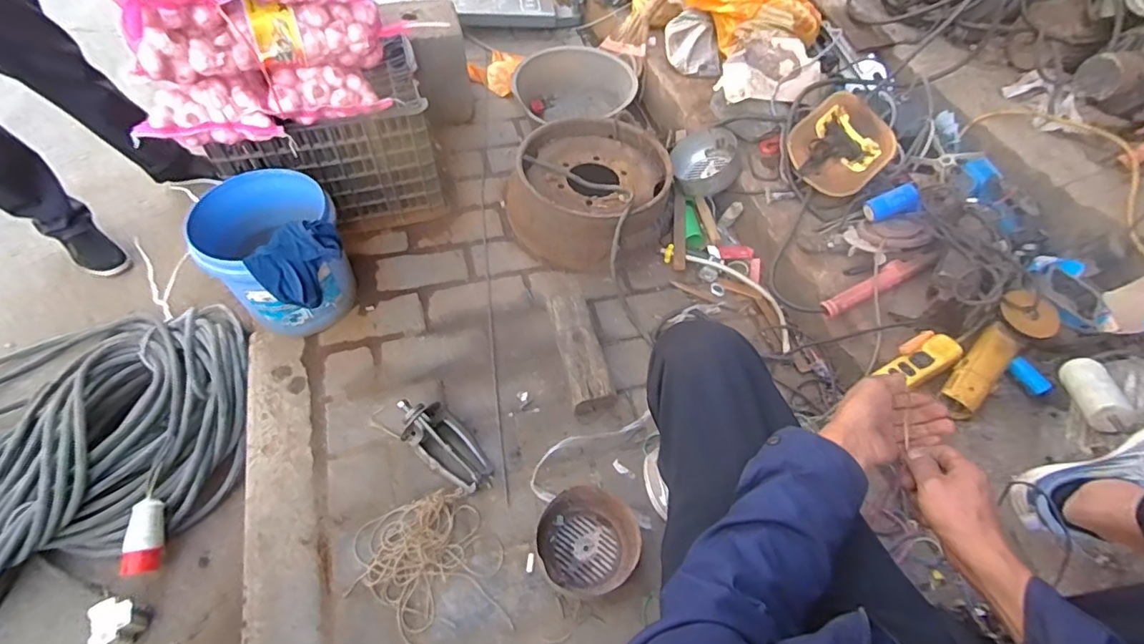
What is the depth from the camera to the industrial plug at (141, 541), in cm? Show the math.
Edge pixels: (149, 496), (138, 574)
Physical size across the line of sight ~ 15.1 cm
Apparent size = sqrt((149 - 138)**2 + (574 - 496)**2) = 79 px
Focal length ~ 540 px
Depth = focal length * physical size / apparent size = 540 * 15.1 / 79 = 103.2 cm
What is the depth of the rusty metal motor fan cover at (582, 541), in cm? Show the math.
Edge pixels: (588, 485), (588, 598)
Physical size across the line of sight ~ 19.6 cm
Apparent size = 598 - 485 = 113 px
Depth = focal length * physical size / apparent size = 540 * 19.6 / 113 = 93.7 cm
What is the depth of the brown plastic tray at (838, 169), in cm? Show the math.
Edge pixels: (803, 181), (877, 115)
Physical size across the line of sight ~ 22.8 cm
Apparent size = sqrt((877 - 803)**2 + (181 - 115)**2) = 99 px
Depth = focal length * physical size / apparent size = 540 * 22.8 / 99 = 124.4 cm
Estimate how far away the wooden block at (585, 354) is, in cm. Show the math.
Edge pixels: (566, 293), (596, 411)
Physical size across the line of sight ~ 26.3 cm
Apparent size = sqrt((596 - 566)**2 + (411 - 293)**2) = 122 px
Depth = focal length * physical size / apparent size = 540 * 26.3 / 122 = 116.4 cm
